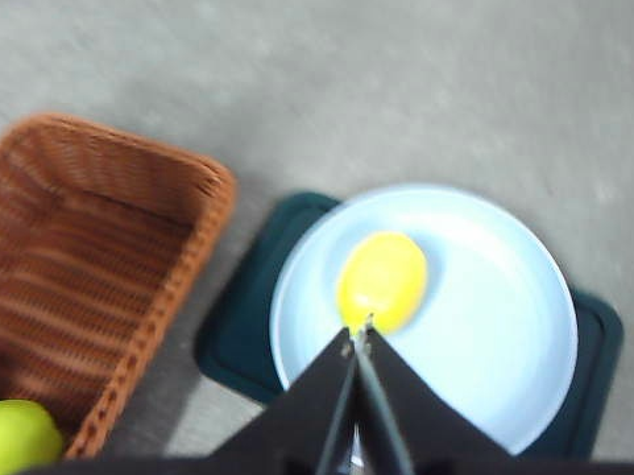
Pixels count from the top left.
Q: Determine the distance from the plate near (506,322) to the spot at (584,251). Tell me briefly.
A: Around 9 cm.
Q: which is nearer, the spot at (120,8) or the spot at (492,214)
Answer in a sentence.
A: The spot at (492,214) is in front.
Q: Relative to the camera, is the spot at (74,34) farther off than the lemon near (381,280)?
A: yes
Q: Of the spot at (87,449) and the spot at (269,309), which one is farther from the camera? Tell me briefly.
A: The spot at (269,309), by depth.
